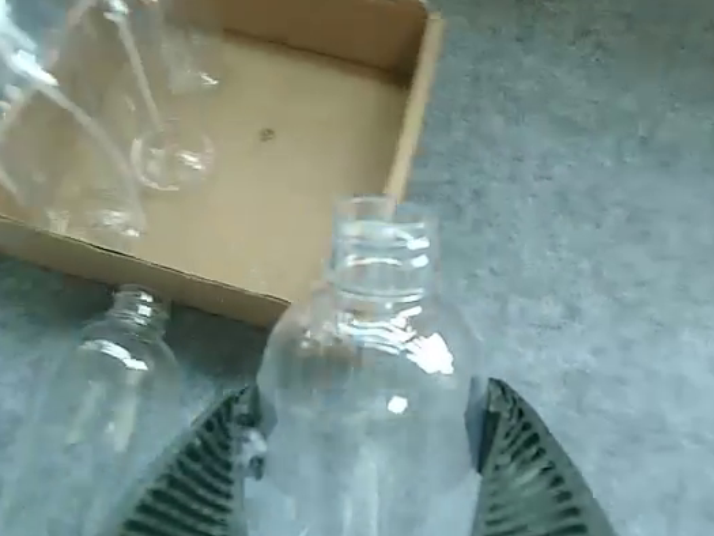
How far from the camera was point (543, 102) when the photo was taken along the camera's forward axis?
12.35 inches

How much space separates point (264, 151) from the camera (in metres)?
0.289

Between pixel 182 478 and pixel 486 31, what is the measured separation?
305 millimetres

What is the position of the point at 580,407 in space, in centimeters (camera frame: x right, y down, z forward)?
(8.9, 5.6, 23.9)

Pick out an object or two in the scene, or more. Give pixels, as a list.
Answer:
- clear uncapped bottle [371, 361]

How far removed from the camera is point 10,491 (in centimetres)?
21.7

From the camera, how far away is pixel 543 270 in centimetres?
26.7

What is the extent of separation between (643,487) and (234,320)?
171mm

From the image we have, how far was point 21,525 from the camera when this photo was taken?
213mm

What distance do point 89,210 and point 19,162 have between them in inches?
1.23

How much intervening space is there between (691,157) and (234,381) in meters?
0.246

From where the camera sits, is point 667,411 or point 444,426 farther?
point 667,411

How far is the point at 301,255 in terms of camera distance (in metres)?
0.265

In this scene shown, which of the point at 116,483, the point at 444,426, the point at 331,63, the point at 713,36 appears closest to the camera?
the point at 444,426

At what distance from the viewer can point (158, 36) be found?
313 millimetres

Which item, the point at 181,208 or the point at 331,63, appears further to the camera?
the point at 331,63

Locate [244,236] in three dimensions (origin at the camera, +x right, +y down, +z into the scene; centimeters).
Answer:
(-4.9, -1.4, 26.8)

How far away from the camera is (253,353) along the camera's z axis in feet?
0.801
